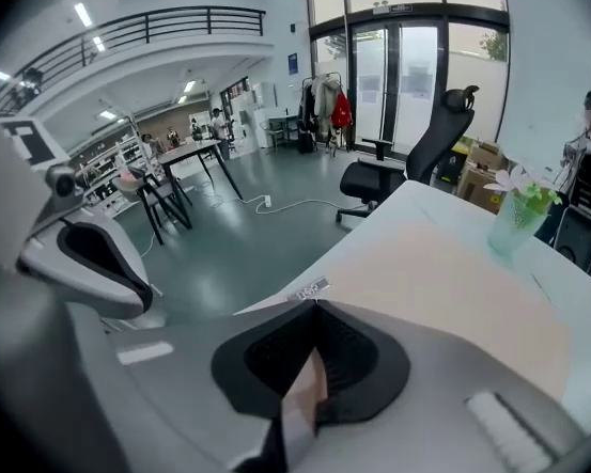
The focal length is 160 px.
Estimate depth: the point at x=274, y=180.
Its depth is about 217.8 centimetres.

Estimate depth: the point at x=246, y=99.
Its depth is about 343.0 centimetres.

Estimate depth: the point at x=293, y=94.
Its depth is about 274.3 centimetres.

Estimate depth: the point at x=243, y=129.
Its depth is about 419.2 centimetres.

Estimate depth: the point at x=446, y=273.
Its depth is about 15.2 centimetres.

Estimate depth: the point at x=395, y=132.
Its depth is about 207.2 centimetres.

